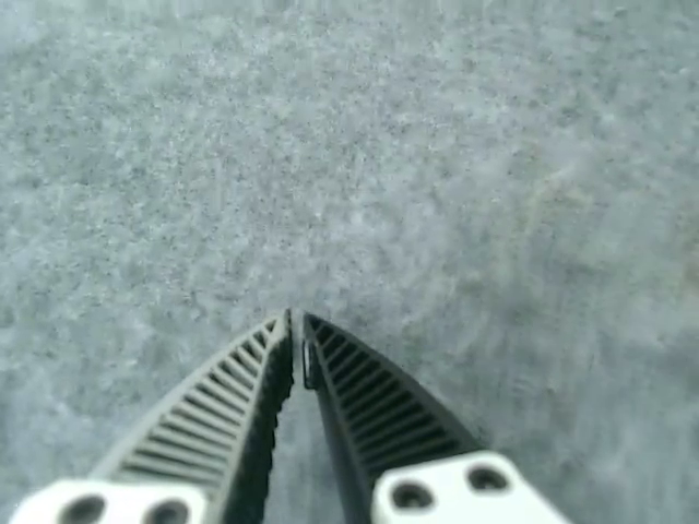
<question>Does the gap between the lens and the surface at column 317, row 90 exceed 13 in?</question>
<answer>no</answer>
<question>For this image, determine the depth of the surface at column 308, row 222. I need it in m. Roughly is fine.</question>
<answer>0.17</answer>
